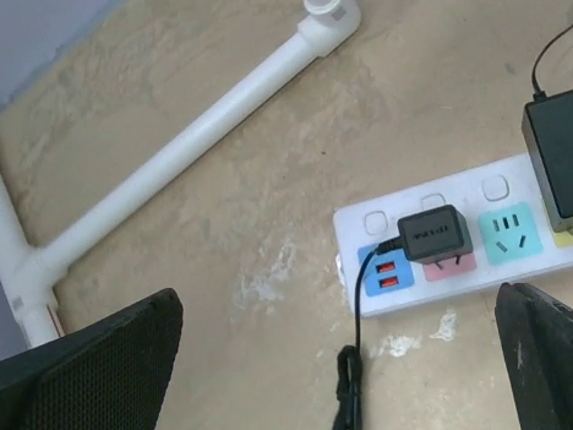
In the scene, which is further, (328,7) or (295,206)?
(295,206)

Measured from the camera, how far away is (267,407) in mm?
400

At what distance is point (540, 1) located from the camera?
36.5 centimetres

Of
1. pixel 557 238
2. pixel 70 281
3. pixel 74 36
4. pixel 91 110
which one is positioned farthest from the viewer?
pixel 74 36

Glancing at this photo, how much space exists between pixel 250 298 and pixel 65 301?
0.620 feet

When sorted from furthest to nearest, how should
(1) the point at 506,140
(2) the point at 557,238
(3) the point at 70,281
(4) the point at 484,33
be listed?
(3) the point at 70,281 > (4) the point at 484,33 > (1) the point at 506,140 > (2) the point at 557,238

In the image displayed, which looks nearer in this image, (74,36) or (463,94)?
(463,94)

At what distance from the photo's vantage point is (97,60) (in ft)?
1.853

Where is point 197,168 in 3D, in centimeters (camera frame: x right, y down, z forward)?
(-7.5, -4.1, 47.7)

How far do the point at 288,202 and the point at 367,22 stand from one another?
164mm

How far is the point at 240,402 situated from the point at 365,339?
11.0cm

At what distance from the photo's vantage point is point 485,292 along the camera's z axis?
1.118 ft

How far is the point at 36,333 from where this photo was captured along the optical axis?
0.484 meters

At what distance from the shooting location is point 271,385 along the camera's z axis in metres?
0.403

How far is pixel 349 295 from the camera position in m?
0.358

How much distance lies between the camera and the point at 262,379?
407 millimetres

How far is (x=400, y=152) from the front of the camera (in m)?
0.393

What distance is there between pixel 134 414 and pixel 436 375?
0.273 meters

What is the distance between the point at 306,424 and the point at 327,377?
0.036m

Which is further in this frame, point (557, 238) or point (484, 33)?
point (484, 33)

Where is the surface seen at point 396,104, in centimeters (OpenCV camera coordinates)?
(8.6, -8.6, 40.3)

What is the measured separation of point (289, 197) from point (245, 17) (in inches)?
7.17

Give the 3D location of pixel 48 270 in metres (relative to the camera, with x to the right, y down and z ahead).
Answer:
(-0.205, 0.048, 0.502)
